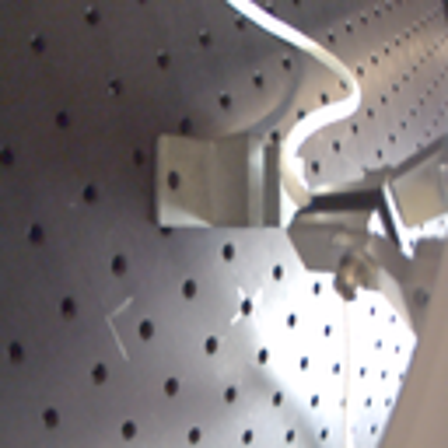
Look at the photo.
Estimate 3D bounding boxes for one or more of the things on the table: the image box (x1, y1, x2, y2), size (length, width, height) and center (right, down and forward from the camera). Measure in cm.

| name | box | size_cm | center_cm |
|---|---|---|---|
| metal bracket | [158, 136, 280, 228] | [4.9, 3.0, 2.8] | [-0.1, -1.3, 15.7] |

